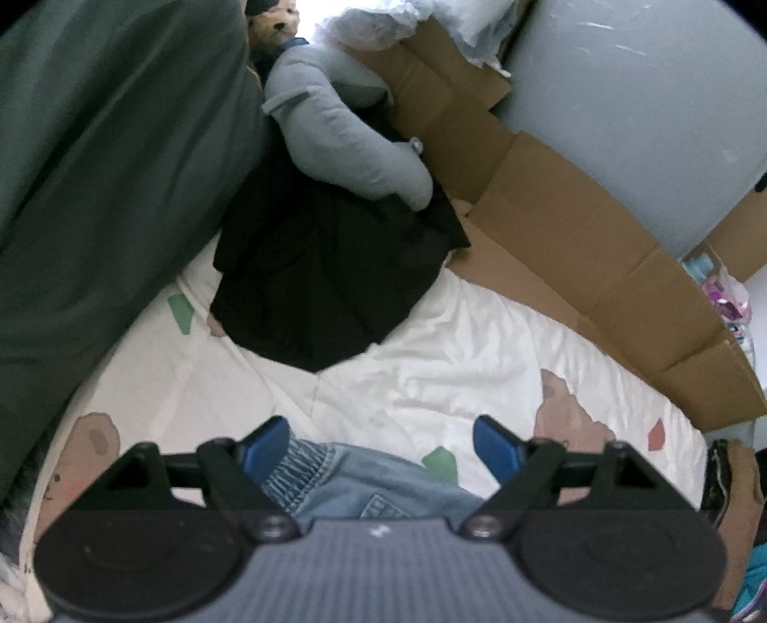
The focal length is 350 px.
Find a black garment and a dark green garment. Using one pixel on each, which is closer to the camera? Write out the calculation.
Black garment: at (323, 269), depth ~ 38.3 cm
Dark green garment: at (132, 120), depth ~ 20.2 cm
Compare the depths: 20.2 < 38.3
Answer: dark green garment
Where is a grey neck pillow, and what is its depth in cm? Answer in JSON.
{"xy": [312, 85], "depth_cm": 31.3}
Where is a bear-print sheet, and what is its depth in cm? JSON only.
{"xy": [470, 353], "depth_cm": 46.7}
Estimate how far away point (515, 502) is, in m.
0.068
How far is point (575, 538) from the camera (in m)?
0.050
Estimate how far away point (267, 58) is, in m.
0.329
